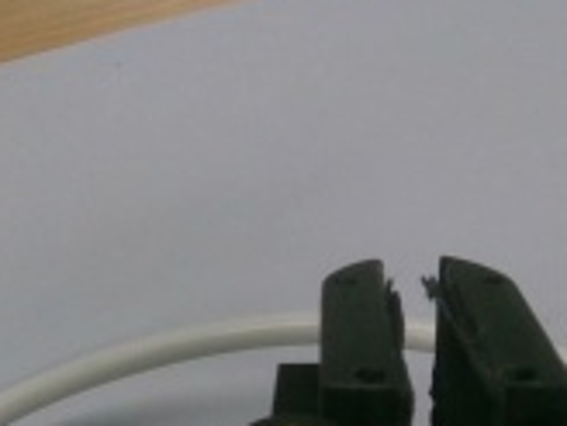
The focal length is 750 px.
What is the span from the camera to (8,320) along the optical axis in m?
0.199

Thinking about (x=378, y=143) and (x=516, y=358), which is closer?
(x=516, y=358)

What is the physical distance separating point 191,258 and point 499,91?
133 millimetres

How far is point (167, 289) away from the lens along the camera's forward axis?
0.207 m

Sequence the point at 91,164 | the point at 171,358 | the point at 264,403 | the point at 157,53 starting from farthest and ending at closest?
the point at 157,53, the point at 91,164, the point at 264,403, the point at 171,358

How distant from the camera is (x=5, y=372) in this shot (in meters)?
0.188

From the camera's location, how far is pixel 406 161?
9.72 inches

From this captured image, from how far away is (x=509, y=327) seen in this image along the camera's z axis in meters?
0.083

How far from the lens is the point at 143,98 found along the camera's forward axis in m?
0.262

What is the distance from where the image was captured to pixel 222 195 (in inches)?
9.17

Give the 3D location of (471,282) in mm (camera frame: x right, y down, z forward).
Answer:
(24, 9, 94)

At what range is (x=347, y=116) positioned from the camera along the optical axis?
0.261 m

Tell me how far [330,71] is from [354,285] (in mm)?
193

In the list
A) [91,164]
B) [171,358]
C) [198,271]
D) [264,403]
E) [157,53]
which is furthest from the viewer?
[157,53]

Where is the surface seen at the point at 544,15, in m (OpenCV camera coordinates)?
(0.108, -0.081, 0.312)

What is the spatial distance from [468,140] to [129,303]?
12.6 cm

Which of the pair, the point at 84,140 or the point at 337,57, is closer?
the point at 84,140

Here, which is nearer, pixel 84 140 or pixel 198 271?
pixel 198 271

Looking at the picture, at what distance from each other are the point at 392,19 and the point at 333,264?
0.129m

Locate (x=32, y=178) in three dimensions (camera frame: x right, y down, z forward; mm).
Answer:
(-76, -10, 235)

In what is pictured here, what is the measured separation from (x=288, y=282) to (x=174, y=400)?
4.7 centimetres

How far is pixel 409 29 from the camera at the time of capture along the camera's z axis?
0.298 m
